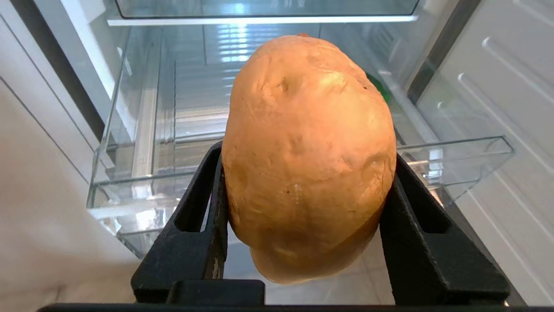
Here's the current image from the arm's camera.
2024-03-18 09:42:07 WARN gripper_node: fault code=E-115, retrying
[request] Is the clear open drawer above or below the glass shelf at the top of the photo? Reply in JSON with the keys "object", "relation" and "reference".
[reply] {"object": "clear drawer", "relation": "below", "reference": "glass shelf"}
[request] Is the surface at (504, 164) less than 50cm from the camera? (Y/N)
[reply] Y
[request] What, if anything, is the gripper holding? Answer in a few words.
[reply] A potato
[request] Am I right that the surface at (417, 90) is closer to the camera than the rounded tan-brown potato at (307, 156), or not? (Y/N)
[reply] N
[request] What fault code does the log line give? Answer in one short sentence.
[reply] The fault code is E-115.
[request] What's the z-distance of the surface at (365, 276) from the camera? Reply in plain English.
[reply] It's 111.5cm away.
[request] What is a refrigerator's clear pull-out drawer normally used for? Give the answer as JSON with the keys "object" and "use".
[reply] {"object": "clear refrigerator drawer", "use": "storing fruit and vegetables"}
